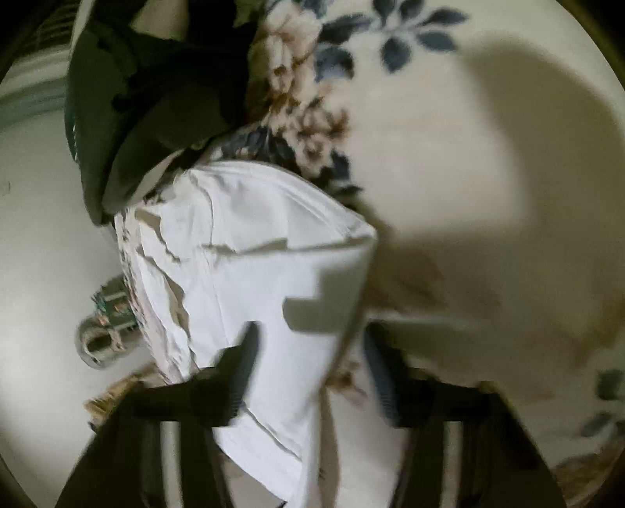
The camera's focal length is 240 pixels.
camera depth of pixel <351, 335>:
0.115 metres
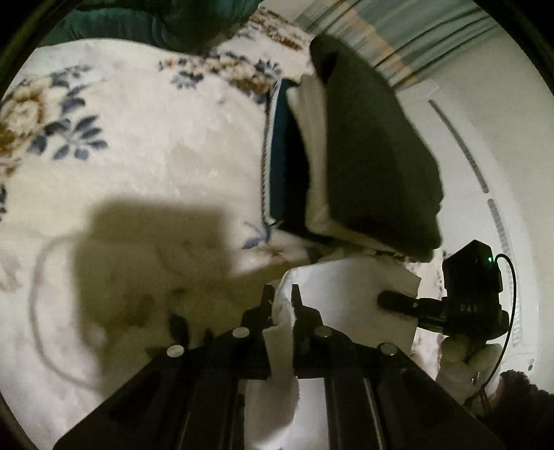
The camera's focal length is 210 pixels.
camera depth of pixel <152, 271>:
0.181 metres
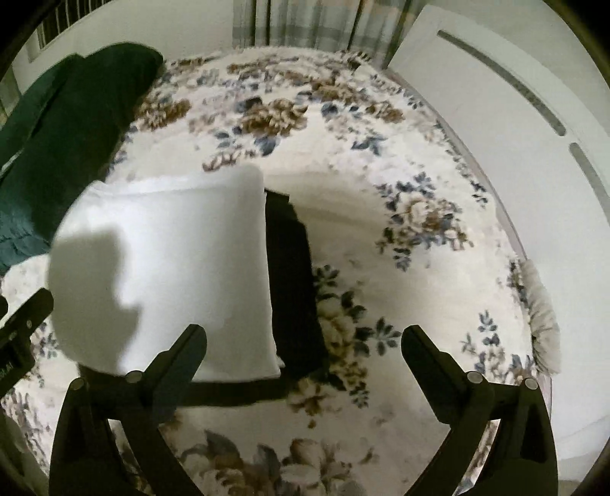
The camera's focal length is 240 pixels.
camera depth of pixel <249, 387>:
0.195 metres
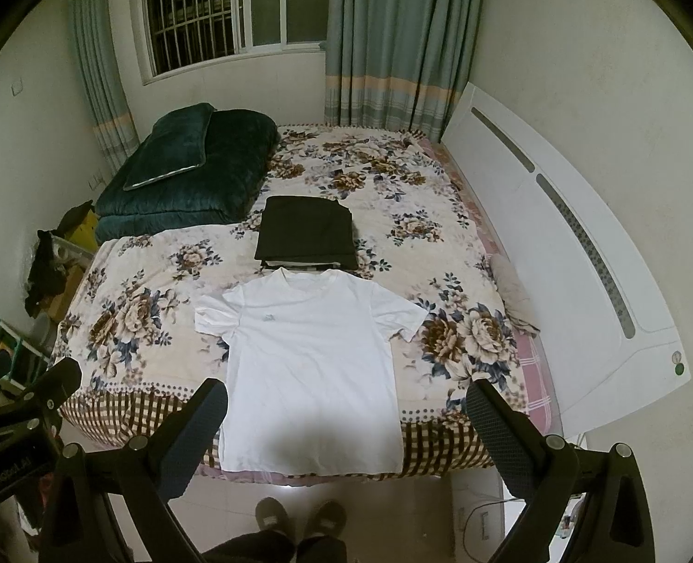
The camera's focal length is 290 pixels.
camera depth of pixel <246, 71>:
1.512 metres
